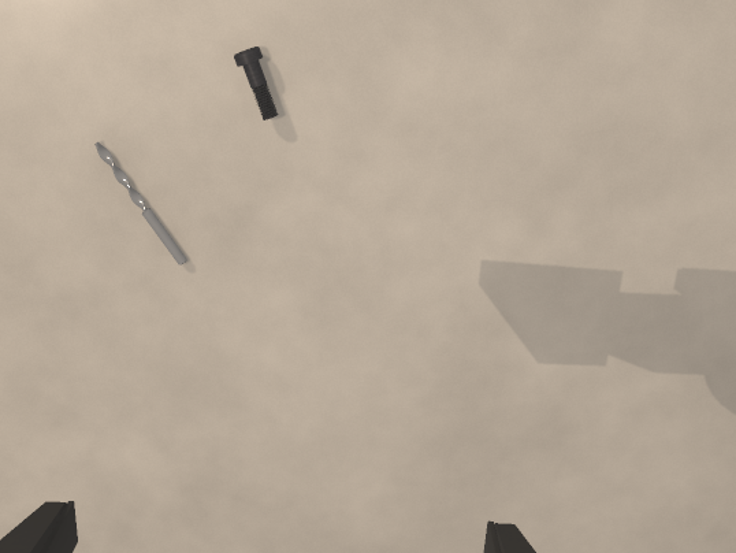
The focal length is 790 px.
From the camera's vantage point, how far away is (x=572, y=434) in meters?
0.437

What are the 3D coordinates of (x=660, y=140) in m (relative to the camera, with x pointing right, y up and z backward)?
(0.138, 0.065, -0.379)

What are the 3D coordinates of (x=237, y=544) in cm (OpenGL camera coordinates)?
(-7.6, -15.5, -45.5)

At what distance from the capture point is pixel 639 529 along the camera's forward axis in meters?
0.462

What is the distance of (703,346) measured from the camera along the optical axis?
0.420 meters

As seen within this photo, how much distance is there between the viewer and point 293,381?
0.418 meters

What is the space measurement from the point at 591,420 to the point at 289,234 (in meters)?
0.194

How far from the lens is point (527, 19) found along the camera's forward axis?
35.6 centimetres

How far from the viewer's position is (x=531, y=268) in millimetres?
400

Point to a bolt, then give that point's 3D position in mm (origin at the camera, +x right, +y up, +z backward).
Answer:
(257, 80), at (-49, 88, -350)

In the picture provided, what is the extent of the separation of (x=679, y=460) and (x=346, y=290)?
0.211 metres

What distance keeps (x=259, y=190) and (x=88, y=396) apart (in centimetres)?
14.8

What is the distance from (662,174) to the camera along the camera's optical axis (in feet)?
1.263

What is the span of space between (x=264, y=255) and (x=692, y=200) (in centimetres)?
21.2

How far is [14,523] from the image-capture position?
44.4 centimetres
